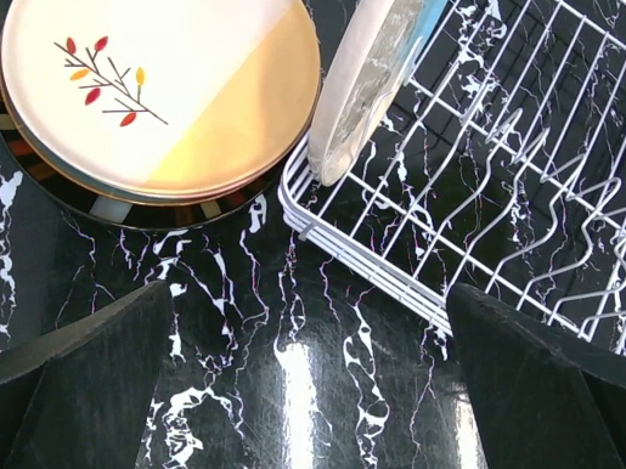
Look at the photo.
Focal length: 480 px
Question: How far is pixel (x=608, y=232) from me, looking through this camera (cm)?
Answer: Roughly 45.4 cm.

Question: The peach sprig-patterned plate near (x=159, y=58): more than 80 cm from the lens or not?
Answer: No.

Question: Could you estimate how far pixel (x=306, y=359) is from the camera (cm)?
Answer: Roughly 36.3 cm.

